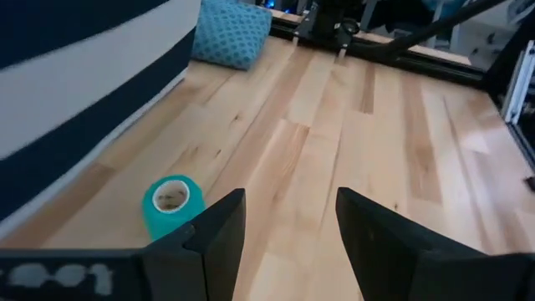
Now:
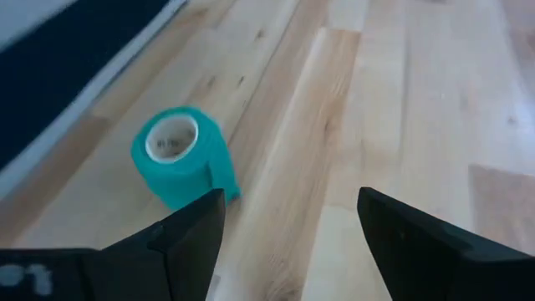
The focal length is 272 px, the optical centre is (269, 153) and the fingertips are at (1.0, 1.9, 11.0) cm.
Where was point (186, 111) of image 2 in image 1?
[182, 180]
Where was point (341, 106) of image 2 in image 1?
[287, 183]
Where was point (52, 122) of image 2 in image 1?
[74, 165]
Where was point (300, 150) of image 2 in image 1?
[254, 212]
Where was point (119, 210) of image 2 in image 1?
[120, 242]
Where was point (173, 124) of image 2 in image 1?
[172, 186]
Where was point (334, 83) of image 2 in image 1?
[285, 164]
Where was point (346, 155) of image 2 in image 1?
[285, 219]
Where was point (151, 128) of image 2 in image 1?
[158, 186]
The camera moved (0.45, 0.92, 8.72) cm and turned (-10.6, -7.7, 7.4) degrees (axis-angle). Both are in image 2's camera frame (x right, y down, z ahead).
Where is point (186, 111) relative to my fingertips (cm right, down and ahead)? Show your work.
In image 1: (182, 180)
Lens distortion: small
Without the rotation = (182, 180) rotated by (10.6, 7.7, -7.4) degrees = (222, 138)
Disparity in x = 222 - 186 = 36 px
Pixels from centre = 222 - 269 = -47 px
Depth = (focal length × move right - pixels from centre × move ahead) / disparity = (272 × 0.45 - (-47) × 8.72) / 36 = (122.4 - (-409.84)) / 36 = 532.24 / 36 = 14.8 cm
Right of the camera = (x - centre x) × depth / focal length = (186 - 269) × 14.8 / 272 = -4.5 cm
Down from the camera = (y - centre y) × depth / focal length = (111 - 153) × 14.8 / 272 = -2.3 cm
From the fingertips = (right, down, depth) - fingertips = (-4.5, -2.3, 14.8) - (1.0, 1.9, 11.0) = (-5.5, -4.2, 3.8) cm
Between the fingers? no
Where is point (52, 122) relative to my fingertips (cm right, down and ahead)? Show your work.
In image 1: (74, 165)
Lens distortion: small
Without the rotation = (74, 165) rotated by (10.6, 7.7, -7.4) degrees = (124, 137)
Disparity in x = 124 - 52 = 72 px
Pixels from centre = 124 - 269 = -145 px
Depth = (focal length × move right - pixels from centre × move ahead) / disparity = (272 × 0.45 - (-145) × 8.72) / 72 = (122.4 - (-1264.4)) / 72 = 1386.8 / 72 = 19.3 cm
Right of the camera ≈ -15.7 cm
Down from the camera ≈ -2.2 cm
From the fingertips = (right, down, depth) - fingertips = (-15.7, -2.2, 19.3) - (1.0, 1.9, 11.0) = (-16.7, -4.1, 8.3) cm
Between the fingers? no
